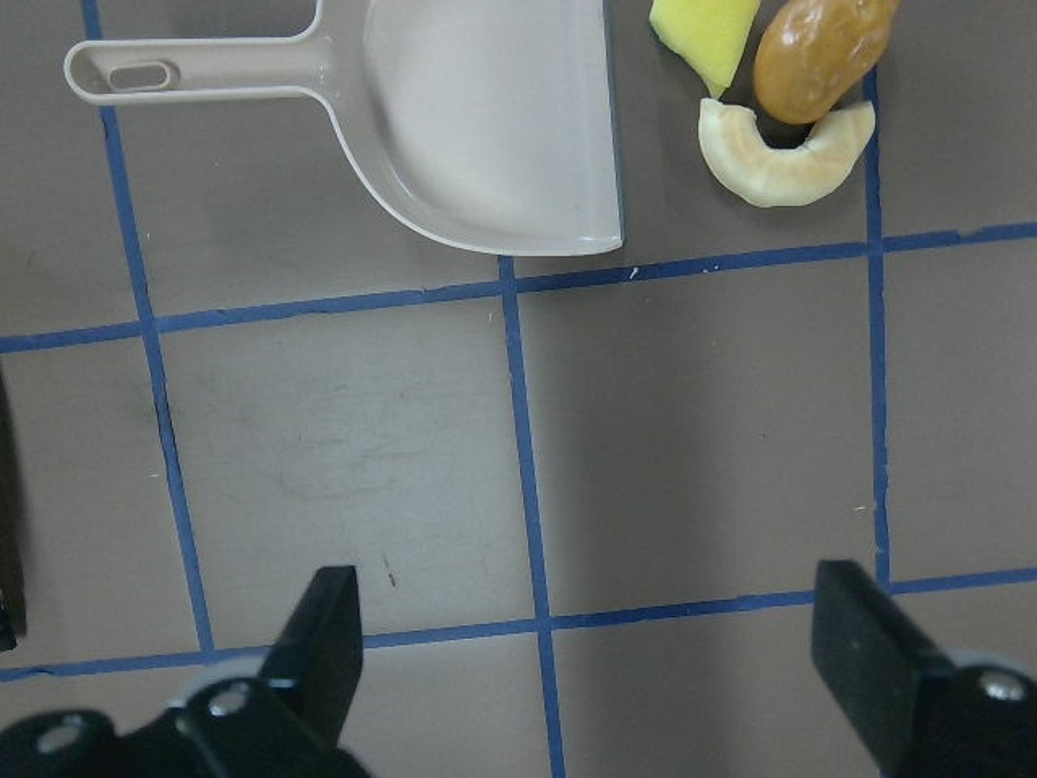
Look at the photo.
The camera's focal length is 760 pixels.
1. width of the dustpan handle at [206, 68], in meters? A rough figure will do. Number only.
0.03
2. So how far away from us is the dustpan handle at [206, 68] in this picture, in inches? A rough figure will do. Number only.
16
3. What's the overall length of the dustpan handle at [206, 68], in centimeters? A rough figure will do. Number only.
14
